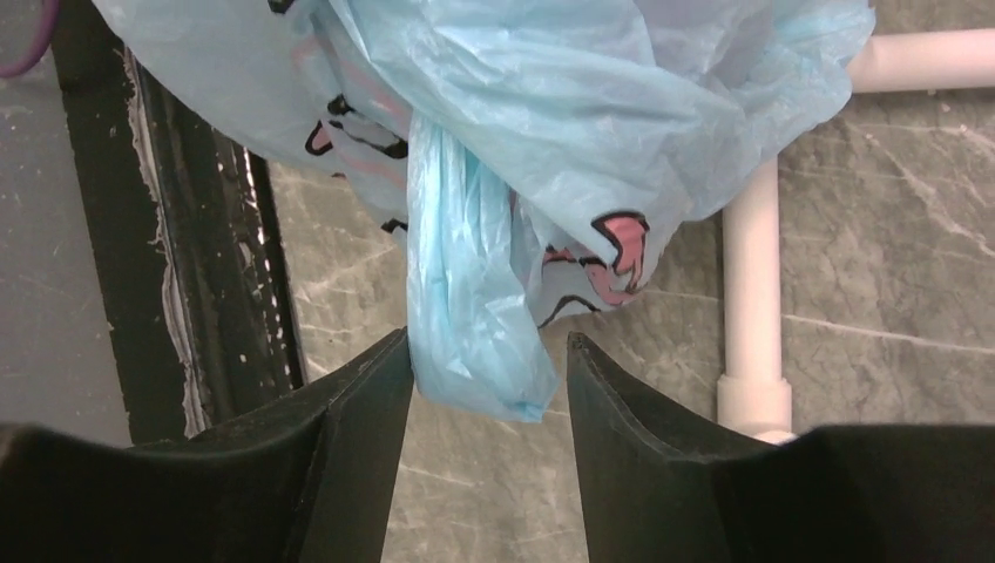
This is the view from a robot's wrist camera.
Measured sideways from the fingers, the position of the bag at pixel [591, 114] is 0.025 metres to the right.
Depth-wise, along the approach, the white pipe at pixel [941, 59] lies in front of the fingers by 0.145 metres.
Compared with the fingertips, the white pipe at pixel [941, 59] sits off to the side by 0.205 metres to the right.
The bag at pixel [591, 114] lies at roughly 0.113 metres from the camera.
